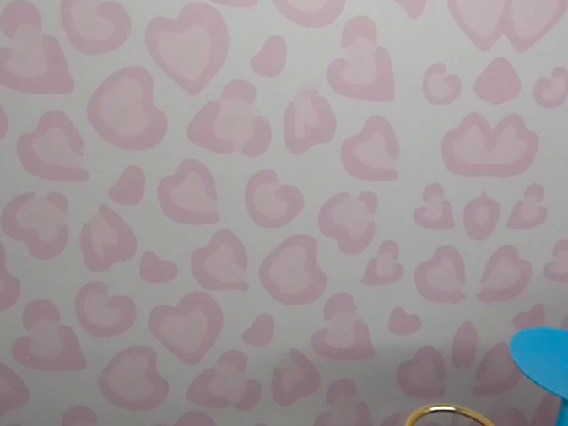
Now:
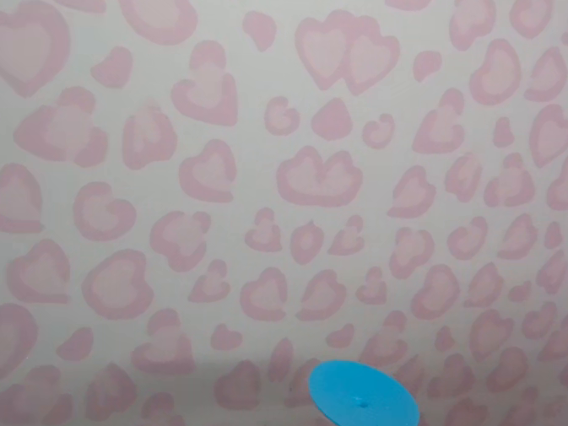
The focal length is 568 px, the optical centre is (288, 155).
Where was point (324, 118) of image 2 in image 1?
[488, 81]
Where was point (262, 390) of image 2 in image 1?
[447, 377]
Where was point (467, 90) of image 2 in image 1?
out of view
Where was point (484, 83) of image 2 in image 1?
out of view
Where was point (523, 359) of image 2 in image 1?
out of view
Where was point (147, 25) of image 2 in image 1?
[297, 10]
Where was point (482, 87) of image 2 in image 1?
out of view
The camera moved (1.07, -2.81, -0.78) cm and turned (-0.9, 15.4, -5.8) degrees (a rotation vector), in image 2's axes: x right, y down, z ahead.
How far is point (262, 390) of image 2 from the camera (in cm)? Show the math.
Same point in image 1: (447, 377)
Lens distortion: small, but non-square pixels can throw off triangulation
Estimated depth ≈ 66.8 cm
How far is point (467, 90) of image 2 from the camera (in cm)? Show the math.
Same point in image 1: out of view, so can't triangulate
Estimated depth ≈ 65.3 cm
